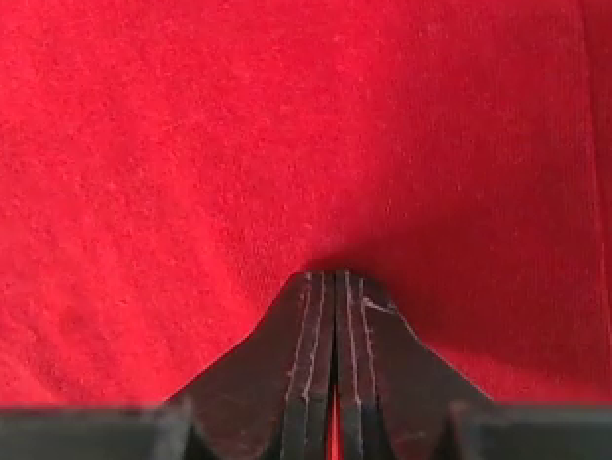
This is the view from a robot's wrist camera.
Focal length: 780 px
Give me the depth of point (x=60, y=344). Answer: approx. 7.5 inches
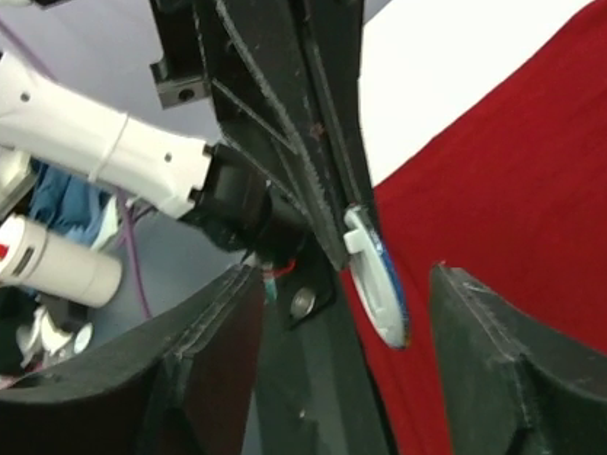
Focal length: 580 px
Give me the depth of point (x=53, y=106). Answer: approx. 18.5 inches
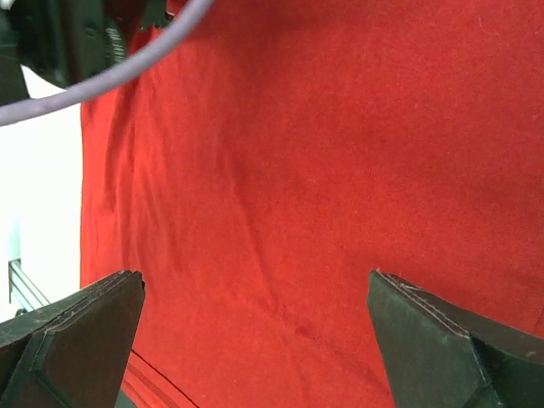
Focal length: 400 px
Give me the depth of point (x=222, y=212). Answer: approx. 12.7 inches
